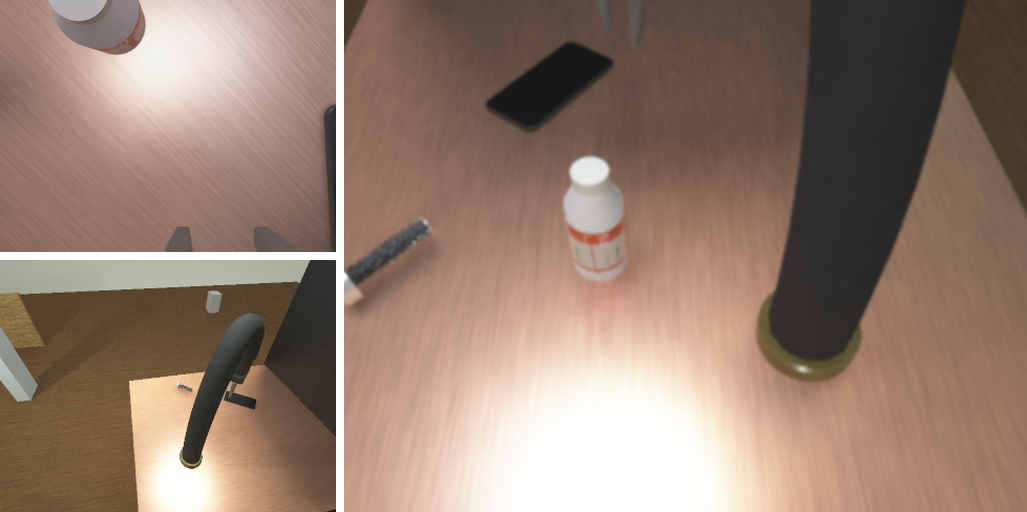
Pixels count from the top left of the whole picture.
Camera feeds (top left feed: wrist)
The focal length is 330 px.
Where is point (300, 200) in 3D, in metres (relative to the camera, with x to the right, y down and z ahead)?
(0.121, 0.068, 0.300)

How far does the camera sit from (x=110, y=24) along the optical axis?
0.591 feet

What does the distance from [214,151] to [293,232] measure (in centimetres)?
10.8

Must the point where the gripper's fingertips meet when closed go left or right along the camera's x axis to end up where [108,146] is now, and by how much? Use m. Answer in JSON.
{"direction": "left", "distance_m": 0.075}

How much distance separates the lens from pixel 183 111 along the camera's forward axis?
11.29 inches

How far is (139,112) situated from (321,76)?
159mm

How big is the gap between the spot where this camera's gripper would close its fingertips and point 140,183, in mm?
168

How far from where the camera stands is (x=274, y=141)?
292 millimetres

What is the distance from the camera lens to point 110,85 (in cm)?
28.3

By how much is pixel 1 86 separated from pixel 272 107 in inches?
9.23

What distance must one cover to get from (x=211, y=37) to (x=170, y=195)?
0.469 feet

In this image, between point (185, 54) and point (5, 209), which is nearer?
point (185, 54)

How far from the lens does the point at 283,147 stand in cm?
29.2

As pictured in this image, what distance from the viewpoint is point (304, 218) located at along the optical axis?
303 millimetres

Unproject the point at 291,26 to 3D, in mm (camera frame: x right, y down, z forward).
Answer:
(103, -83, 276)

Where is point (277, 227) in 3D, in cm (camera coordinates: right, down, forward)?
(10.2, 9.4, 30.5)

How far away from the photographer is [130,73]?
0.281 m

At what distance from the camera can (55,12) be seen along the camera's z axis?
0.186m

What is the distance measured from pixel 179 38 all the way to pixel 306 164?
0.520ft

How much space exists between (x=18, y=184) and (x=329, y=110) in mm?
280

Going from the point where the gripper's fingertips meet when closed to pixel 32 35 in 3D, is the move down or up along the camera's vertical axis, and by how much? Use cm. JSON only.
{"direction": "up", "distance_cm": 12.1}

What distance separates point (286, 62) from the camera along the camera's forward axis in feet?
0.920

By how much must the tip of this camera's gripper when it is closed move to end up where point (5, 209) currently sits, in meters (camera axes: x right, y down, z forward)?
(-0.170, 0.030, 0.165)
